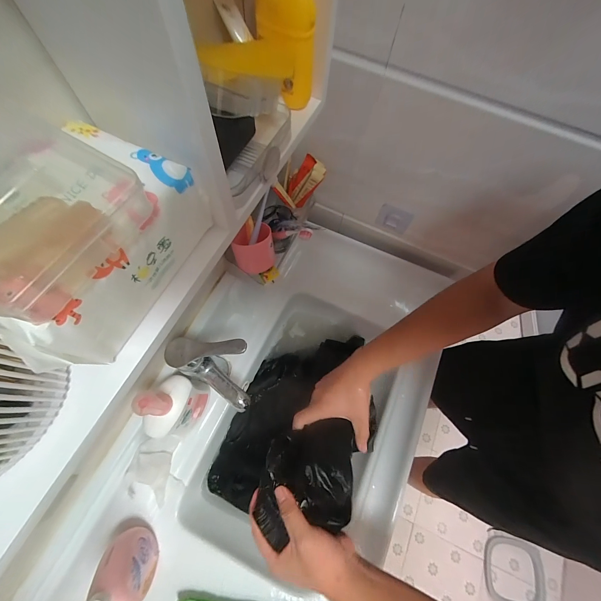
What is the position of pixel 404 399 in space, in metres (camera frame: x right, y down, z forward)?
(0.206, 0.196, 0.552)

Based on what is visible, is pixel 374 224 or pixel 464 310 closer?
pixel 464 310

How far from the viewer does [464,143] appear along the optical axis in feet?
1.358

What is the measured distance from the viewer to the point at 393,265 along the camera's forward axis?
65.4 cm

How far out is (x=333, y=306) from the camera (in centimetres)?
66.0

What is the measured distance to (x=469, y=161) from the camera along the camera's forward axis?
435 mm

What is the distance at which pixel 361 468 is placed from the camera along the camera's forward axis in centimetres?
52.9

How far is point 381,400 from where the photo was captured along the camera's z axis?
56.6 cm

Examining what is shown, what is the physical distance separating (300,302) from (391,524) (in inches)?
17.44

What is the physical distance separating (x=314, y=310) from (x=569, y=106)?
1.660 ft

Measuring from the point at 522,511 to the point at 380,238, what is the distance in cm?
57.9

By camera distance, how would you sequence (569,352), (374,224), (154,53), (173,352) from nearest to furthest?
(154,53), (569,352), (173,352), (374,224)

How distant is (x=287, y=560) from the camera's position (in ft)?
1.072

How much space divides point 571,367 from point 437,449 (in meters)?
1.177

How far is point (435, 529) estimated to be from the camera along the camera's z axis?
1139 millimetres

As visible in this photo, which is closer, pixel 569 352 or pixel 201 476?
pixel 569 352

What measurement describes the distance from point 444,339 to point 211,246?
36.4cm

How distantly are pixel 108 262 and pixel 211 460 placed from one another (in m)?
0.513

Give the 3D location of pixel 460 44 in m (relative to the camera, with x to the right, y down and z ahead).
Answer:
(0.178, -0.285, 0.309)

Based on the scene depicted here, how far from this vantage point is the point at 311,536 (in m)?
0.327

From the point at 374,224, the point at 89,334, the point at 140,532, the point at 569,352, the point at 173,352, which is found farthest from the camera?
the point at 374,224

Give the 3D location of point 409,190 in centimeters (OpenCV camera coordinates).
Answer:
(20.4, -20.5, 51.7)

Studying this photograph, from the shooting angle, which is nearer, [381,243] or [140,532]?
[140,532]
